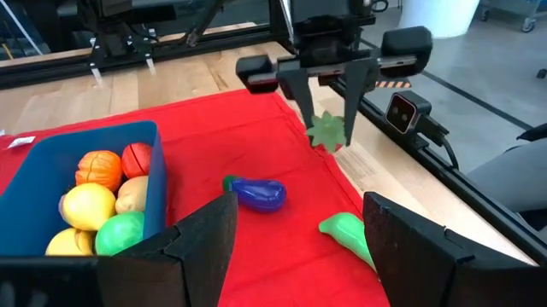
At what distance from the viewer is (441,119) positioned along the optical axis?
1833mm

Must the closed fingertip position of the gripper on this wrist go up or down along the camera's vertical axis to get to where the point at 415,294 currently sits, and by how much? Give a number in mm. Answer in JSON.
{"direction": "down", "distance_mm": 17}

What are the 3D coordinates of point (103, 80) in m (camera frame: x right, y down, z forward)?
(-0.348, -0.154, 0.554)

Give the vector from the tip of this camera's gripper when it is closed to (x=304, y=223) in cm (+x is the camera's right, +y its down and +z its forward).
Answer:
(1.9, 4.8, 17.0)

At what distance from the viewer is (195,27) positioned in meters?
0.604

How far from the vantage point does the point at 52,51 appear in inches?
31.37

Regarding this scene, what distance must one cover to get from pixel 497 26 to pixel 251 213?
4.252 m

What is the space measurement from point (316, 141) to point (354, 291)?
132mm

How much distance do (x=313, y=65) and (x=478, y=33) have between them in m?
3.775

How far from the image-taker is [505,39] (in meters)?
2.887

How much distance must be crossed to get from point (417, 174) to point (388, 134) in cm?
8.3

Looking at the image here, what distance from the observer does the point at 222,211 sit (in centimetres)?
8.5

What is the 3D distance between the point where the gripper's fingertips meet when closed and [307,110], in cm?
16.7

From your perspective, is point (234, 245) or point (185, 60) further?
point (185, 60)

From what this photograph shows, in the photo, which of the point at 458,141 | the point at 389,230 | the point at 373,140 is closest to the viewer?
the point at 389,230

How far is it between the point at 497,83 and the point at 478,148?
977mm

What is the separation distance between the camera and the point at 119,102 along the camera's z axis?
483 millimetres

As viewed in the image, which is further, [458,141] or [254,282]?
[458,141]

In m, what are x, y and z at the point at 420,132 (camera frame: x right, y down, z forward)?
(0.186, -0.031, 0.355)

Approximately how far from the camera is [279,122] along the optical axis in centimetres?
41.6

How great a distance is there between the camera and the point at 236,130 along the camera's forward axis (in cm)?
40.4

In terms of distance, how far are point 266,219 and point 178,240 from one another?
22.3cm

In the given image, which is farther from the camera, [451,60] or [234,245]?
[451,60]

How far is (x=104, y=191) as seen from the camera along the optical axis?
270mm

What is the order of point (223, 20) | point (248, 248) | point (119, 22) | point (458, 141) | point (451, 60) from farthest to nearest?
point (451, 60) > point (458, 141) > point (223, 20) > point (119, 22) > point (248, 248)

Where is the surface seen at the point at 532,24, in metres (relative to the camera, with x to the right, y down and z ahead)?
(2.745, -1.419, 2.944)

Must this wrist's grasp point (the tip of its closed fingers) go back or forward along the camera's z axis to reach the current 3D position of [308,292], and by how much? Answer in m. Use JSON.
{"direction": "forward", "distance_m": 0.113}
